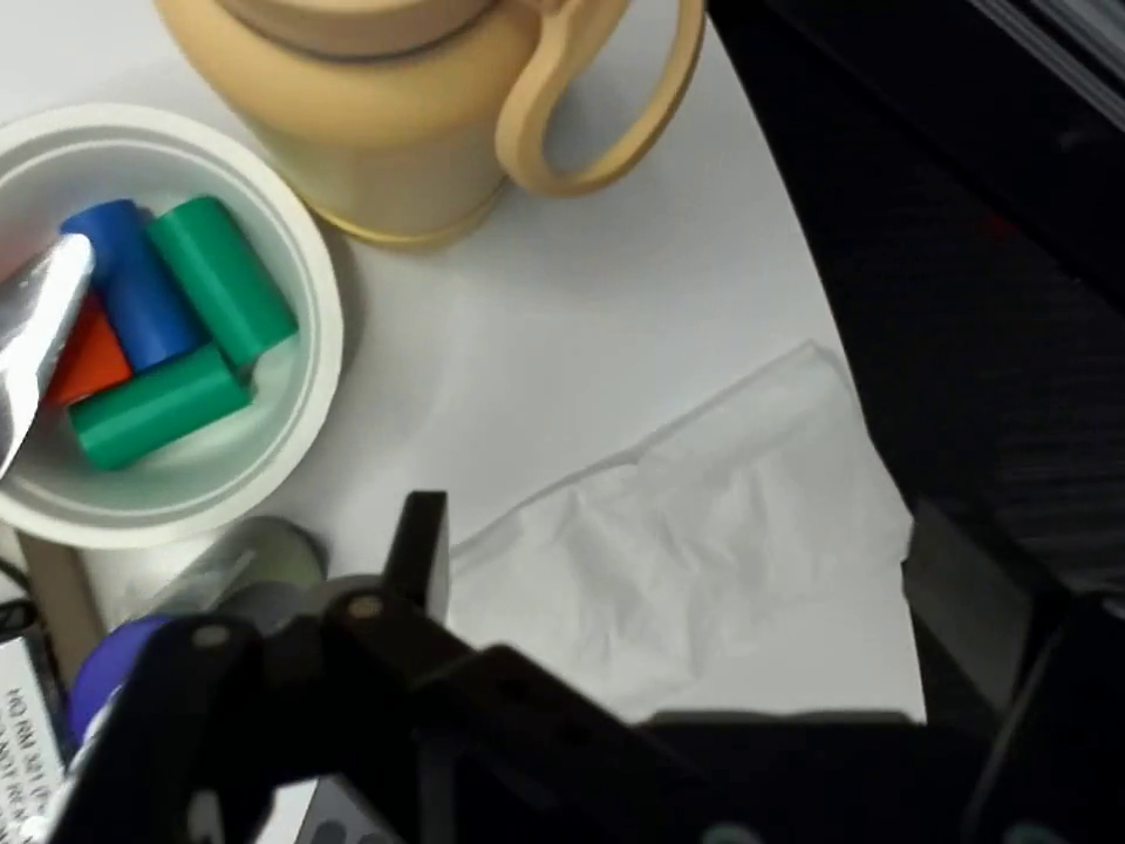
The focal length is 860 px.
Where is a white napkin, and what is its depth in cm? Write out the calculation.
Location: (633, 576)
Edges: (621, 454), (733, 654)
Span in the image = √((733 − 621)² + (654 − 454)²) = 229 px
True span ≈ 10.6 cm
Depth = focal length × true span ÷ span in the image = 860 × 10.6 ÷ 229 = 39.8 cm
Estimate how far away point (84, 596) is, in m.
0.36
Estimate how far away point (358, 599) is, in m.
0.12
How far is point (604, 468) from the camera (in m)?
0.38
